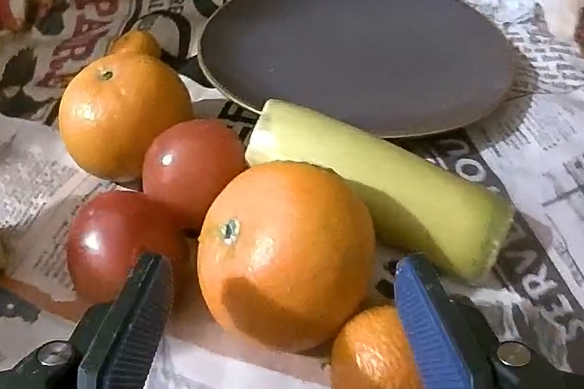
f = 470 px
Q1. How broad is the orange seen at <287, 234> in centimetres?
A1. Around 5.7 cm, I'd say.

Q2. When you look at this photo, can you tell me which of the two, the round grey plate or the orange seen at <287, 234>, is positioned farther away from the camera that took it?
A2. The round grey plate is deeper.

